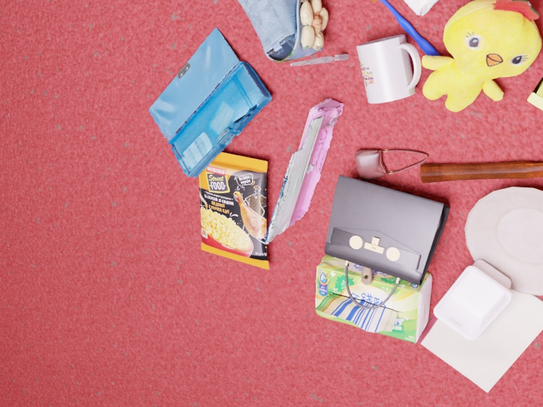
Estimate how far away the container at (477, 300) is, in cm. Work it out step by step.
Endpoints: (498, 271), (452, 329)
Real size ≈ 11.9 cm
Apparent size = sqrt((498 - 452)^2 + (329 - 271)^2) = 74 px
Focal length ≈ 620 px
Depth = focal length * real size / apparent size = 620 * 11.9 / 74 = 99.7 cm
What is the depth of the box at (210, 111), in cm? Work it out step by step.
Endpoints: (169, 144), (249, 64)
Real size ≈ 20.8 cm
Apparent size = sqrt((249 - 169)^2 + (144 - 64)^2) = 113 px
Depth = focal length * real size / apparent size = 620 * 20.8 / 113 = 114.1 cm
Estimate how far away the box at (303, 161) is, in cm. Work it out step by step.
Endpoints: (327, 99), (281, 233)
Real size ≈ 23.6 cm
Apparent size = sqrt((327 - 281)^2 + (233 - 99)^2) = 142 px
Depth = focal length * real size / apparent size = 620 * 23.6 / 142 = 103.0 cm
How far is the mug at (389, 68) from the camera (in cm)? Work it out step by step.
Endpoints: (384, 38), (397, 100)
Real size ≈ 9.6 cm
Apparent size = sqrt((397 - 384)^2 + (100 - 38)^2) = 63 px
Depth = focal length * real size / apparent size = 620 * 9.6 / 63 = 94.5 cm
